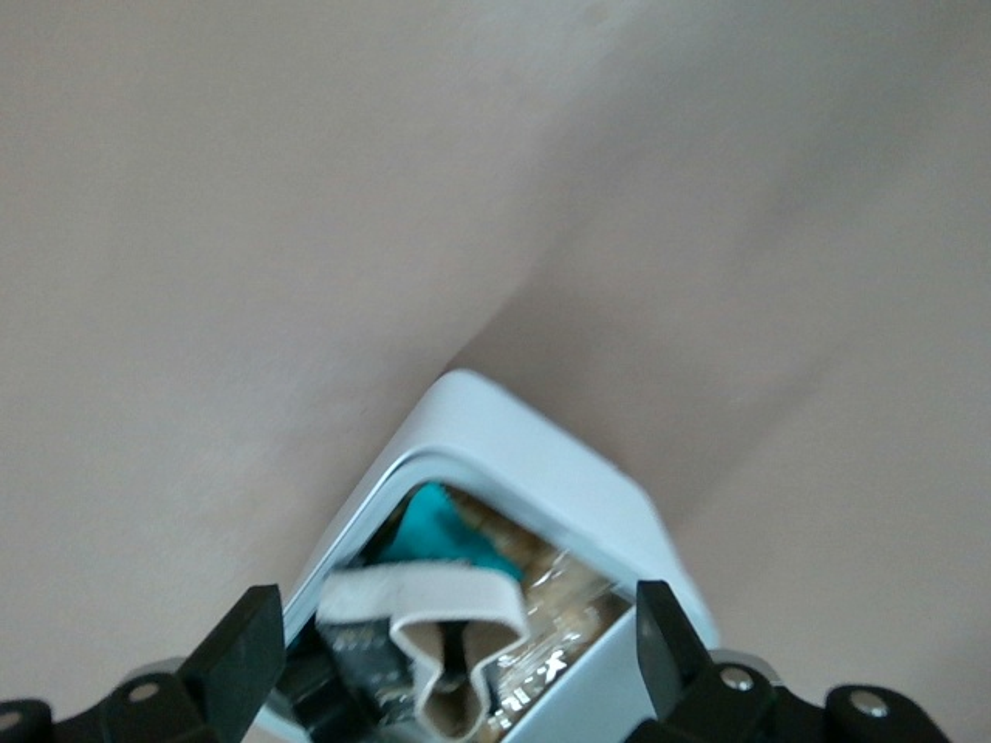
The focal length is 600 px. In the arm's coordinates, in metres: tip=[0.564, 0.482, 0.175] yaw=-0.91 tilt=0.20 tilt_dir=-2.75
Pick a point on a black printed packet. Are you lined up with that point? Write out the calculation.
Black printed packet: pixel (361, 658)
Where the gripper would land: (478, 477)
Gap right in the image ≈ -0.051 m
Gap up in the image ≈ -0.086 m
Image right, in the arm's axes = (cos(yaw), sin(yaw)) = (cos(-0.91), sin(-0.91)) = (0.614, -0.790)
Image up, in the arm's axes = (-sin(yaw), cos(yaw)) = (0.790, 0.614)
Move = gap right × image right + gap up × image up = -0.051 × (0.614, -0.790) + (-0.086) × (0.790, 0.614) = (-0.099, -0.013) m
Goal = tip + move = (0.564, 0.482) + (-0.099, -0.013) = (0.465, 0.469) m
Distance to move = √((-0.099)² + (-0.013)²) = 0.100 m
Lined up (within 0.02 m)? 0.100 ≥ 0.02, so no
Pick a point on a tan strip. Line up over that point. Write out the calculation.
Tan strip: pixel (431, 607)
Where the gripper would land: (478, 477)
Gap right in the image ≈ -0.020 m
Gap up in the image ≈ -0.057 m
Image right, in the arm's axes = (cos(yaw), sin(yaw)) = (cos(-0.91), sin(-0.91)) = (0.614, -0.790)
Image up, in the arm's axes = (-sin(yaw), cos(yaw)) = (0.790, 0.614)
Move = gap right × image right + gap up × image up = -0.020 × (0.614, -0.790) + (-0.057) × (0.790, 0.614) = (-0.057, -0.019) m
Goal = tip + move = (0.564, 0.482) + (-0.057, -0.019) = (0.507, 0.463) m
Distance to move = √((-0.057)² + (-0.019)²) = 0.060 m
Lined up already (within 0.02 m)? 0.060 ≥ 0.02, so no
